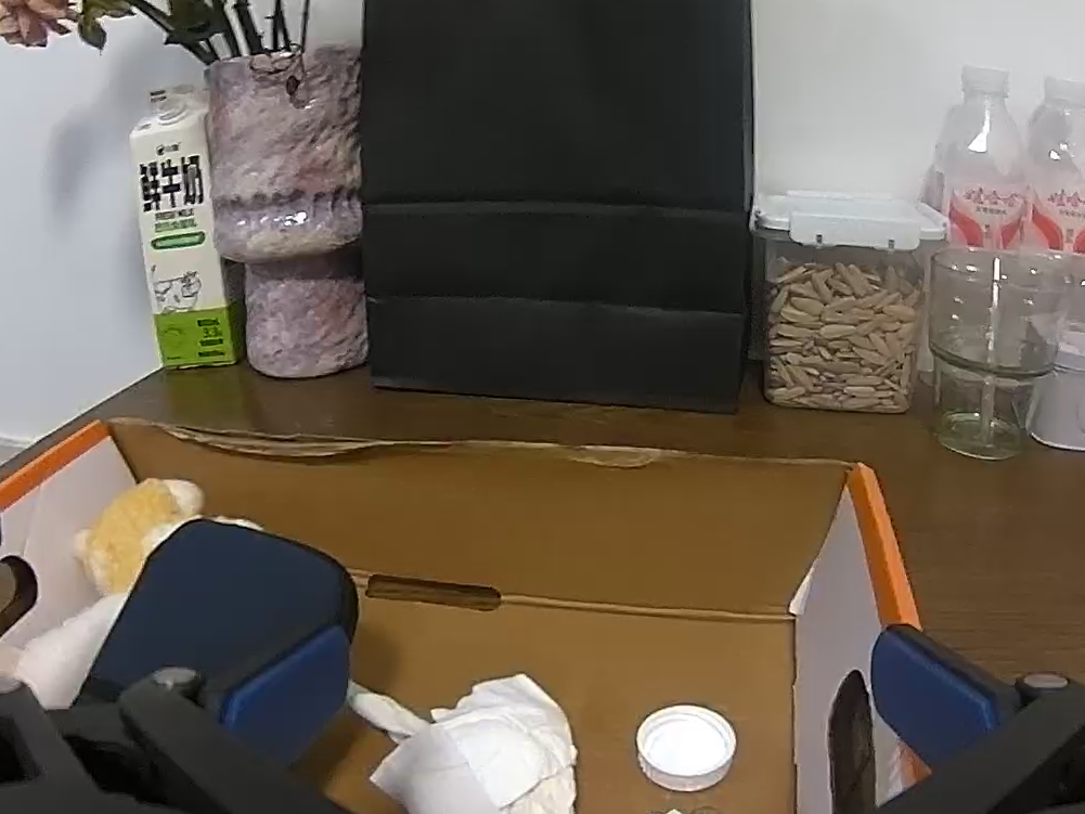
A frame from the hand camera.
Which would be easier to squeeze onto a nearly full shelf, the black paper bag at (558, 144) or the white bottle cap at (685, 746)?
the white bottle cap
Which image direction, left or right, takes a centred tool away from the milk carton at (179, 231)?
right
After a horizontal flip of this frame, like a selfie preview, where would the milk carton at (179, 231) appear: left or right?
right
